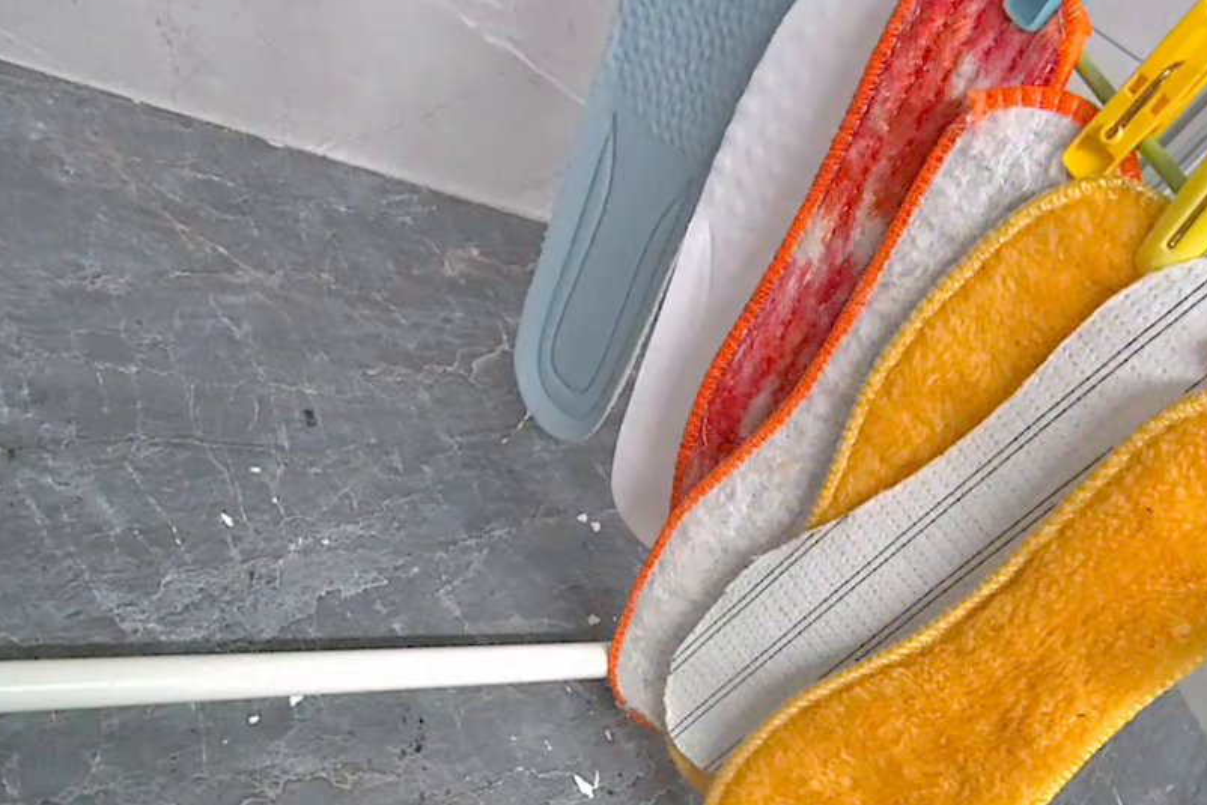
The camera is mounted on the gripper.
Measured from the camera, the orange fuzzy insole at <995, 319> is 28.3 centimetres away.
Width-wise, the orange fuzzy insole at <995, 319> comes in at 3.5 centimetres.
